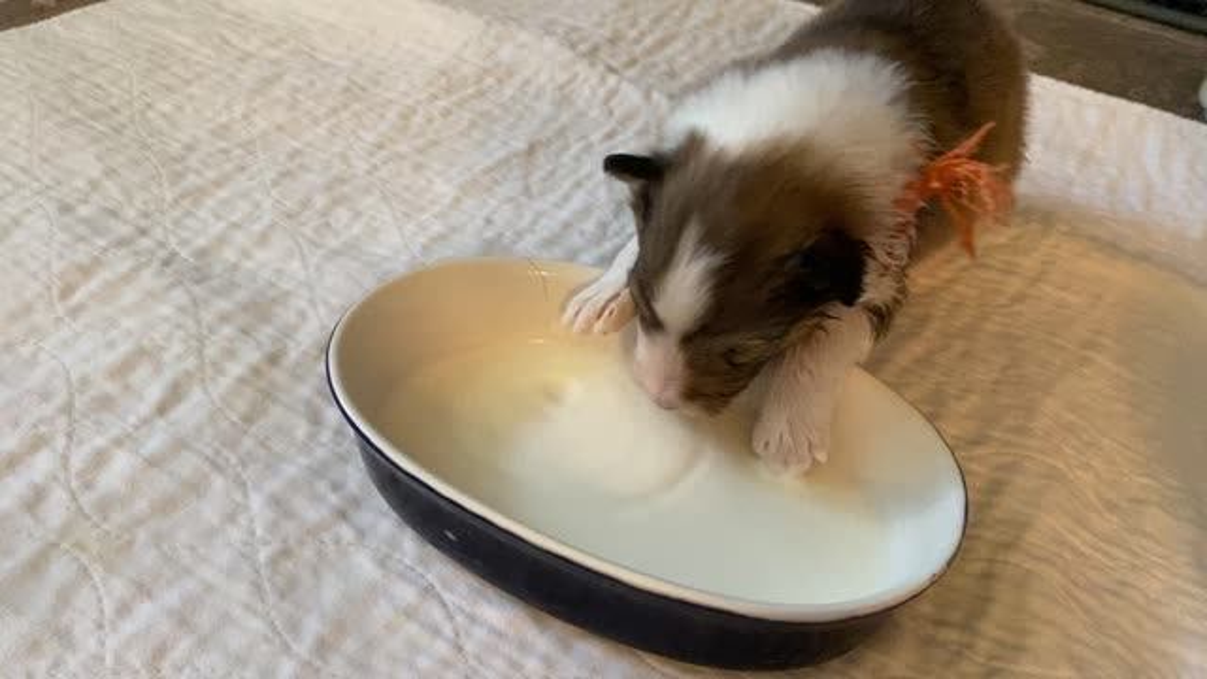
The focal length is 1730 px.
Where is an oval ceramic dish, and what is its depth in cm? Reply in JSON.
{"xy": [632, 476], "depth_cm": 63.7}
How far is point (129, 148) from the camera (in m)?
0.79
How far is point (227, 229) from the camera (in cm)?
74.6
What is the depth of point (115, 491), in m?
0.61
